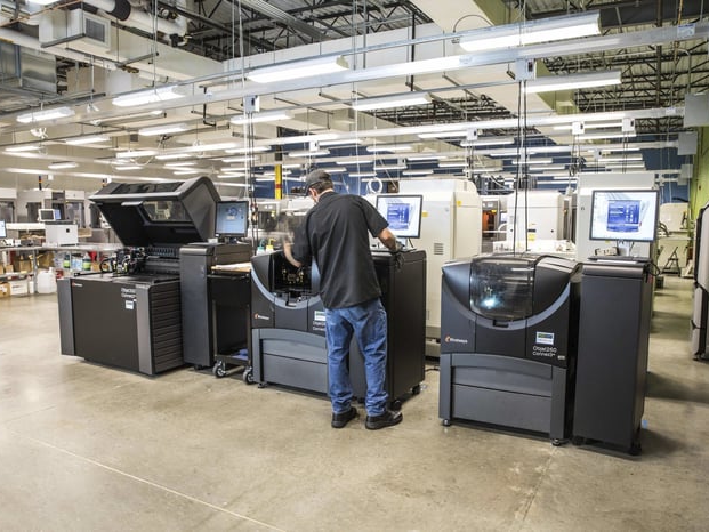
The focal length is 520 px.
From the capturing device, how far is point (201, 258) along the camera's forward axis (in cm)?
427

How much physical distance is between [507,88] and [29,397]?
676cm

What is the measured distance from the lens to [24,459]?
112 inches

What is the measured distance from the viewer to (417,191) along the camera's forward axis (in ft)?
16.1

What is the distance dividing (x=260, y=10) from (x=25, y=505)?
539 centimetres

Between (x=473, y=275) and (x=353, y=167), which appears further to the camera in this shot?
(x=353, y=167)

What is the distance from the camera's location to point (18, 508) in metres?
2.37

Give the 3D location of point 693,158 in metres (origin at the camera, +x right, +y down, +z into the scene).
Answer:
(9.36, -2.98, 14.02)

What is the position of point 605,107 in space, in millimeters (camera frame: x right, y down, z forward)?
(6654, -4187, 13502)

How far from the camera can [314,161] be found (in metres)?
13.9

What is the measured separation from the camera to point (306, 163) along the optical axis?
44.5 ft

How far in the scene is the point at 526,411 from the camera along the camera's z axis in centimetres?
300

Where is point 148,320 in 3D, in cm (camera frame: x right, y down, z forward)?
(-166, 44, 419)

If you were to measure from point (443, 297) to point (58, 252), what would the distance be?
8.81m

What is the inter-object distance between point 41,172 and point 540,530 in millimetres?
14644

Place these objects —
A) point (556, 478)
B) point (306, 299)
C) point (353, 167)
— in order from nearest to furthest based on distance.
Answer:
point (556, 478), point (306, 299), point (353, 167)

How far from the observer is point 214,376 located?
14.1 ft

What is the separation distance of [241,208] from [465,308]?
2.15 m

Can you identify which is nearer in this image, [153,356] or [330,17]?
[153,356]

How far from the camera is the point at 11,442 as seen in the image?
10.1 ft

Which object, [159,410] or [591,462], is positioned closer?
[591,462]

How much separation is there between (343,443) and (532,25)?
3.21m

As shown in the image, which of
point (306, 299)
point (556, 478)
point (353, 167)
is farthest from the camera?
point (353, 167)
